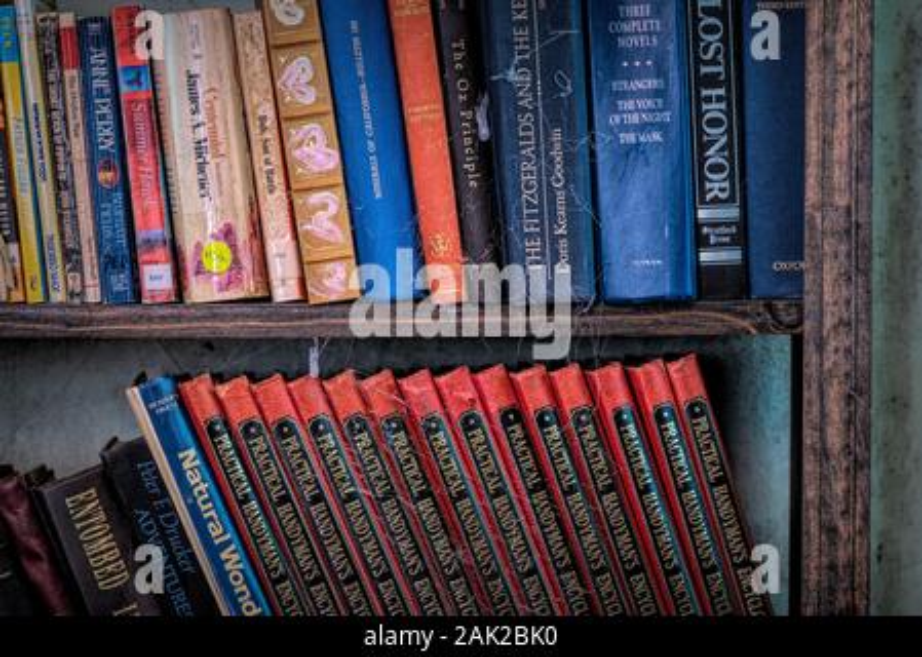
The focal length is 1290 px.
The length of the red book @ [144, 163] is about 0.177 m.
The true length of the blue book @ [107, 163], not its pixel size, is 0.169 m.
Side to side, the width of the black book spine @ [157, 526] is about 0.030 m.
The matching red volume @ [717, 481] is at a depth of 0.765 m.
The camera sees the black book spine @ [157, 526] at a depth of 0.798 m.
